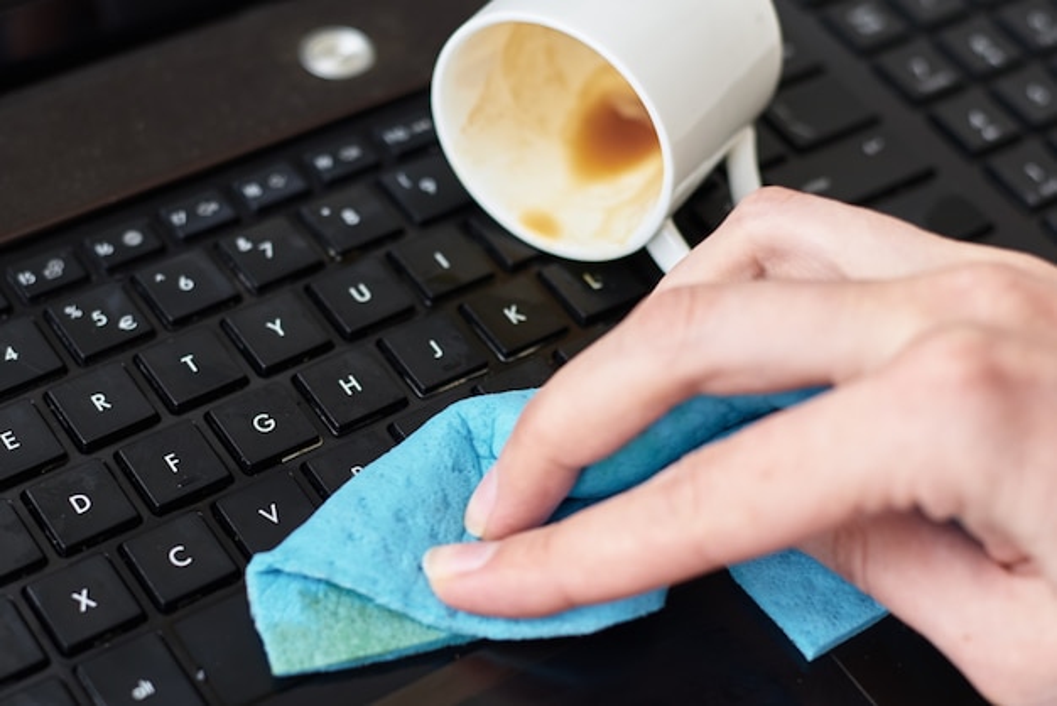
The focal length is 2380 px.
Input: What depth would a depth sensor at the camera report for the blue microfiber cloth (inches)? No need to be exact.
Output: Around 17 in
